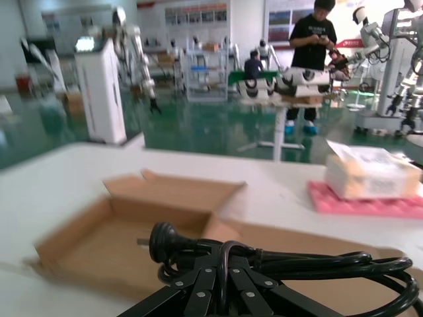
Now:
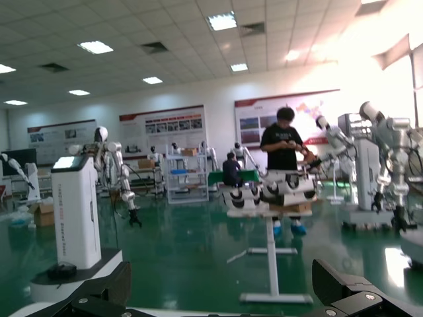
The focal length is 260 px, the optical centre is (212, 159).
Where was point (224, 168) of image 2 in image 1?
[246, 67]
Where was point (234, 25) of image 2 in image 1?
out of view
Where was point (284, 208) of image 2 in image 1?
[295, 99]
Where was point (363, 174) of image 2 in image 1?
[391, 77]
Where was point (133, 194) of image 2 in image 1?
[153, 83]
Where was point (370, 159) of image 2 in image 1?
[403, 62]
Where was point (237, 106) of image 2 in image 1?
out of view
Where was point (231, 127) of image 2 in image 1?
[259, 21]
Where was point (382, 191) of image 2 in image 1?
[402, 95]
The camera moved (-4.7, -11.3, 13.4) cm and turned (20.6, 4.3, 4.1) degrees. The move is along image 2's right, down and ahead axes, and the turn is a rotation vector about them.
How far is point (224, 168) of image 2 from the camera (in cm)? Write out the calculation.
In image 1: (246, 67)
Lens distortion: small
Without the rotation = (246, 67) rotated by (-20.6, -4.3, -4.1) degrees = (222, 163)
Disparity in y = 163 - 168 = -5 px, too small to triangulate
Depth: about 567.2 cm
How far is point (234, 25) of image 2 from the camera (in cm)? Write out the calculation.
In image 1: out of view, so can't triangulate
Depth: about 468.6 cm
